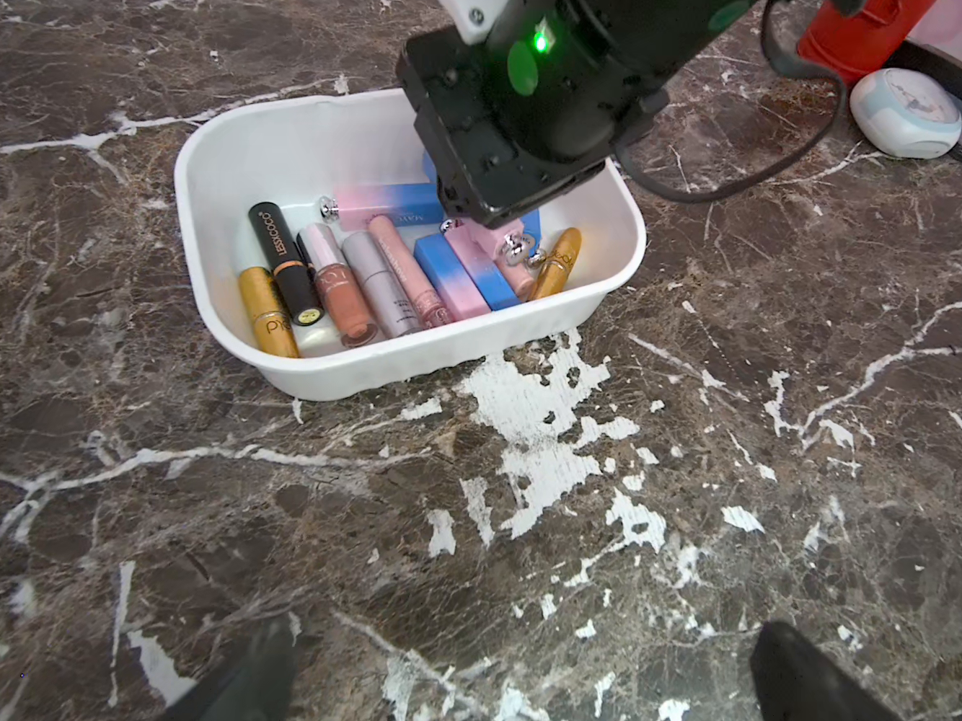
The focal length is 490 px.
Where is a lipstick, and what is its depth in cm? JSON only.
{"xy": [268, 220], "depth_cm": 29.8}
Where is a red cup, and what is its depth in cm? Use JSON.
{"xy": [854, 43], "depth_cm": 50.9}
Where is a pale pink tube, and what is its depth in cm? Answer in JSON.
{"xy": [412, 277], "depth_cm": 30.6}
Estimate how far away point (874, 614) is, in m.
0.29
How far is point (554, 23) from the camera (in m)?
0.15
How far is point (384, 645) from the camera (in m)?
0.23
